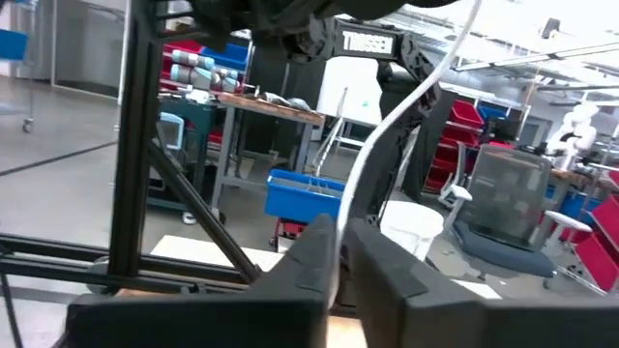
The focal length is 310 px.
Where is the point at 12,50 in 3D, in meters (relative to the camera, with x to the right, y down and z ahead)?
(-3.148, -1.317, 3.278)

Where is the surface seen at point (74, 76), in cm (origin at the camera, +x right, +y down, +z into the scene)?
(-368.4, -154.4, 483.7)

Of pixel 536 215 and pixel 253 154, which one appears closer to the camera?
pixel 536 215

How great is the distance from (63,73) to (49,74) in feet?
0.547

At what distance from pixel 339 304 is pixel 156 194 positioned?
7.091 feet

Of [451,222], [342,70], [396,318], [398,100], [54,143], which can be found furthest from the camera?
[342,70]

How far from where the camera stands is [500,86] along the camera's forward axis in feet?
15.512

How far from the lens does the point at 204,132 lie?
2.151 meters

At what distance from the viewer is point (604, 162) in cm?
264.7

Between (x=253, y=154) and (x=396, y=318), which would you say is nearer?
(x=396, y=318)

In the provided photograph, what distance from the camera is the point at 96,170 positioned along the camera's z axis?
283.3 cm

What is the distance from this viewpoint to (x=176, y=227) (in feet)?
7.149

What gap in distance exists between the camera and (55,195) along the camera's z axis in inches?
87.44

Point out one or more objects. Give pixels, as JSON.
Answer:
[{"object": "single white cord", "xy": [347, 207]}]

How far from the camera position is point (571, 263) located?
8.832 feet

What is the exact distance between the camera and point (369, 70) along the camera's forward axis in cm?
445.4

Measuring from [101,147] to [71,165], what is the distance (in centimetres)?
73.9

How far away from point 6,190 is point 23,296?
1267 millimetres
